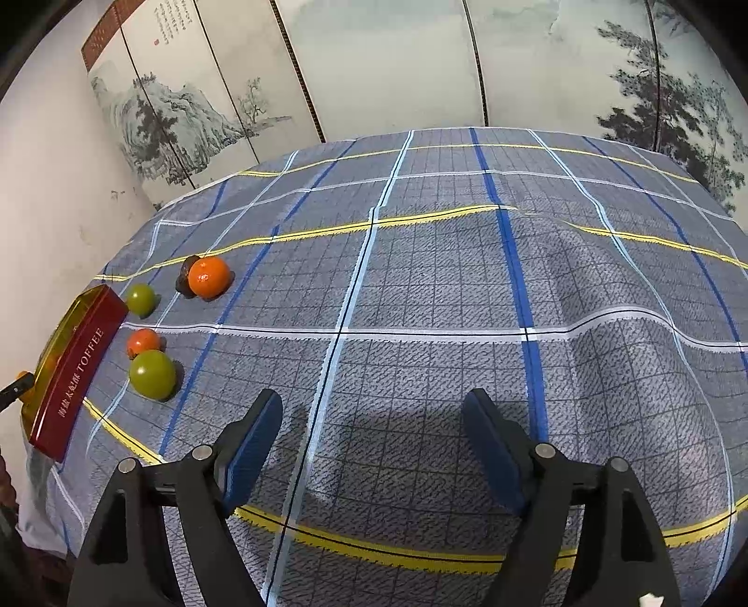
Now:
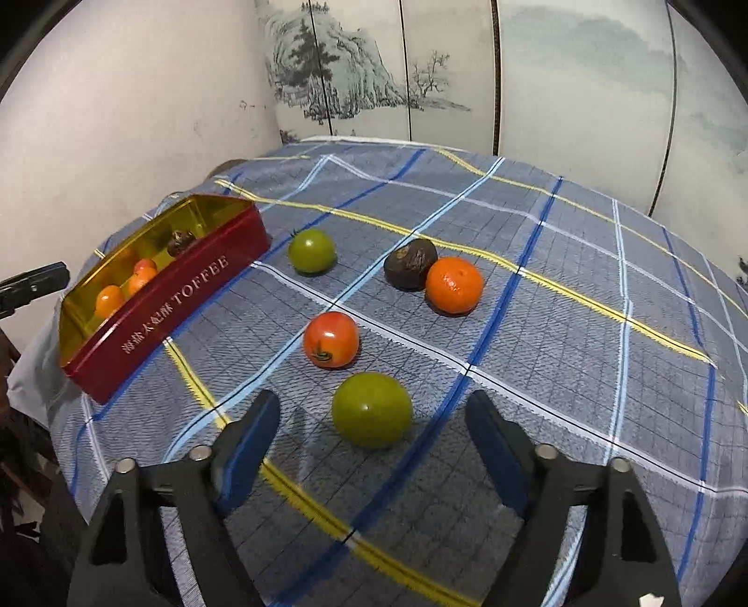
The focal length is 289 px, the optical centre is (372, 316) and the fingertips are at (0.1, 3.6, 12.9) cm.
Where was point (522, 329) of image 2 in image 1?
[259, 282]
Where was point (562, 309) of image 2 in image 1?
[303, 250]
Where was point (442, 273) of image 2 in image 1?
[193, 273]
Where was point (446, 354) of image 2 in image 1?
[206, 324]
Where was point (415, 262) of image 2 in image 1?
[183, 275]
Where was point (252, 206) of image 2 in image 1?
[104, 288]
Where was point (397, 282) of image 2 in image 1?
[186, 294]
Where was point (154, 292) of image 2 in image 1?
[64, 368]
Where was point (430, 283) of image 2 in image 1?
[190, 284]
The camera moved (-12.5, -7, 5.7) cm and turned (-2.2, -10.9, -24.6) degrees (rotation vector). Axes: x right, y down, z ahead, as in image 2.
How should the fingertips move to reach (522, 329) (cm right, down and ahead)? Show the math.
Match in image 1: (259, 282)
Lens distortion: too large to triangulate
Estimated depth ≈ 17.1 cm
Right of the camera ≈ 9.8 cm
Down from the camera ≈ 0.9 cm
From the fingertips = (right, down, depth) − fingertips = (9.8, 0.9, 17.1) − (0.1, 3.6, 12.9) = (9.7, -2.7, 4.2) cm
Would the fingertips close on that exact spot? no
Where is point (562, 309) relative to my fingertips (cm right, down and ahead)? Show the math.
Match in image 1: (303, 250)
Lens distortion: too large to triangulate
Estimated depth ≈ 17.9 cm
Right of the camera ≈ 14.0 cm
Down from the camera ≈ -0.5 cm
From the fingertips = (right, down, depth) − fingertips = (14.0, -0.5, 17.9) − (0.1, 3.6, 12.9) = (13.9, -4.1, 5.0) cm
Would the fingertips close on that exact spot? no
